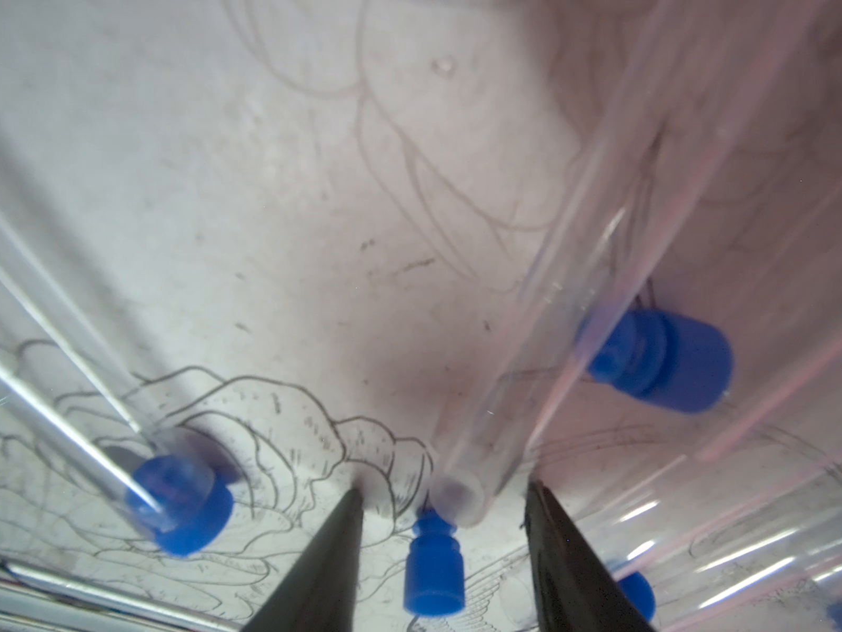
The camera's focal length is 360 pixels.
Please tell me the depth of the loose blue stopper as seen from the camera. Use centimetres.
9 centimeters, roughly.

